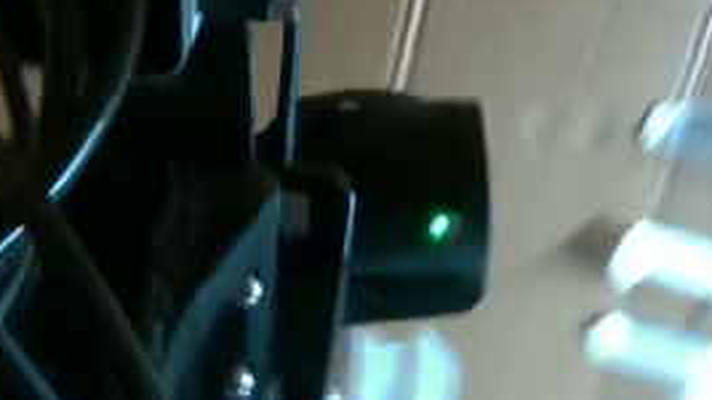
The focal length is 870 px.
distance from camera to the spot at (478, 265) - 0.29 m
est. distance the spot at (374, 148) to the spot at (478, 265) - 0.05 m
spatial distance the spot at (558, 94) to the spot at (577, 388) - 0.35 m
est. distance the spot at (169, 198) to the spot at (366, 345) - 0.85 m
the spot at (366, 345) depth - 1.02 m
